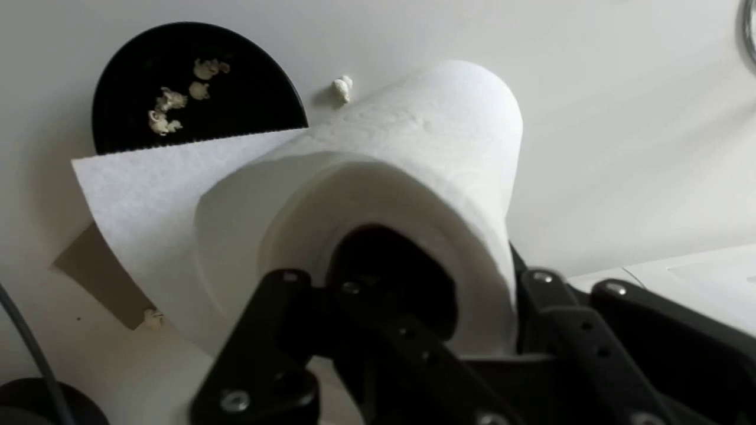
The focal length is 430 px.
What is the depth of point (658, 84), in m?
0.391
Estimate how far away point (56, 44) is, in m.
0.394
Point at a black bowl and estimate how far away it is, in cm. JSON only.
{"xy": [253, 105], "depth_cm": 40.0}
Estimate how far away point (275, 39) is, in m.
0.389
